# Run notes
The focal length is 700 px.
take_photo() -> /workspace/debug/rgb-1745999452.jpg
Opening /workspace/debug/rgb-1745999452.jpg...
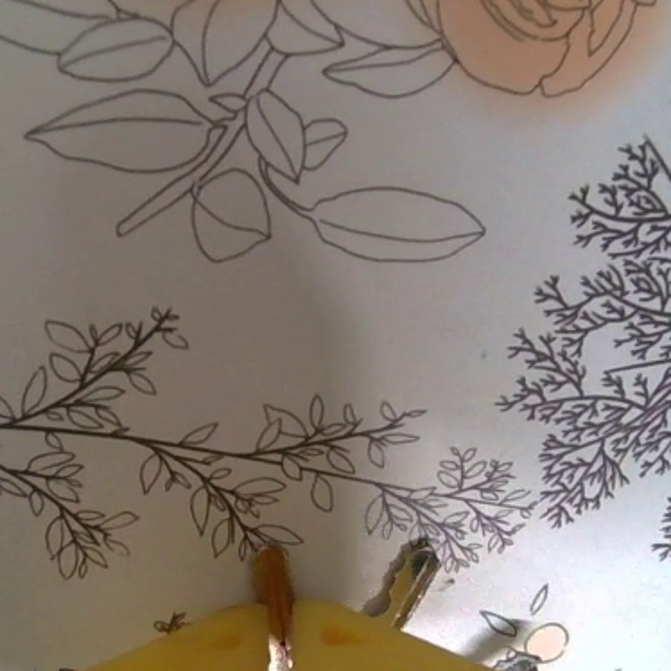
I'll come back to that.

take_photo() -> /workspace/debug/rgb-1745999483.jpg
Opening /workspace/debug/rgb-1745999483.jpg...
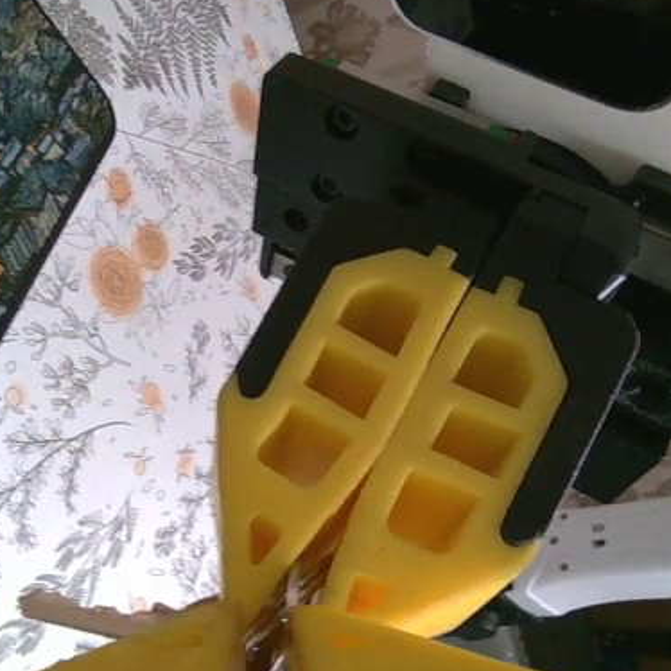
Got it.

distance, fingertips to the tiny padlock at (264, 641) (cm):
0.5
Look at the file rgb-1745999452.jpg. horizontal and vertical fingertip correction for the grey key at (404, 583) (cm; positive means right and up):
[1.7, 0.5]
